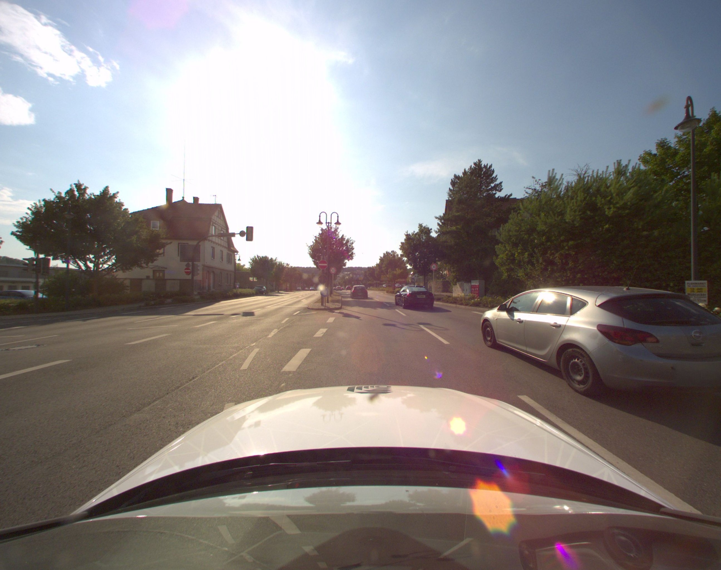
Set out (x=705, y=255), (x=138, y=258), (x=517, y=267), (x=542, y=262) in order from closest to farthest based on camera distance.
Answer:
1. (x=705, y=255)
2. (x=542, y=262)
3. (x=517, y=267)
4. (x=138, y=258)

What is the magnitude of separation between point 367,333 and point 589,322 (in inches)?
223

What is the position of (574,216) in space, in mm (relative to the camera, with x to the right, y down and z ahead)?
(9421, -2957, 12173)

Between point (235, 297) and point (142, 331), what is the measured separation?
2394 cm

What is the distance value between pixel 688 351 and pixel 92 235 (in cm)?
2863

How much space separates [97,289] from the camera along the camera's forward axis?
2126 cm

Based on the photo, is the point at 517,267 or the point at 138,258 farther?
the point at 138,258

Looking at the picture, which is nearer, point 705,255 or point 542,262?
point 705,255

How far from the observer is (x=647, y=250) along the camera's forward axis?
10.6 metres

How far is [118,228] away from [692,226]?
31365 mm

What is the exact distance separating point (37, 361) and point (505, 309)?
9.69 m

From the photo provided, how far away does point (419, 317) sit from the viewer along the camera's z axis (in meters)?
12.0

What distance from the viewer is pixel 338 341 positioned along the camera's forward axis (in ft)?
23.4

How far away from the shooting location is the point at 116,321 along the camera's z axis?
12214 millimetres

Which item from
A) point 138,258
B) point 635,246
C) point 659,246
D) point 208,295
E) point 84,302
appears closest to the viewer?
point 659,246

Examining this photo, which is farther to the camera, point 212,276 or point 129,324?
point 212,276

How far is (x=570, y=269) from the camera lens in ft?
44.6

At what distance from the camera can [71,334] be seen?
29.5ft

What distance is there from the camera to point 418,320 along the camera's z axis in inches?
437

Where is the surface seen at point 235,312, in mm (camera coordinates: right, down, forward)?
(-7599, 1673, 15755)

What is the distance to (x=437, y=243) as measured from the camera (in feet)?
83.7

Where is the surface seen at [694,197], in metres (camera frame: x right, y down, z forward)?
(9.97, -2.58, 8.18)

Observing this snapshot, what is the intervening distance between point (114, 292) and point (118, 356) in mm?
23017
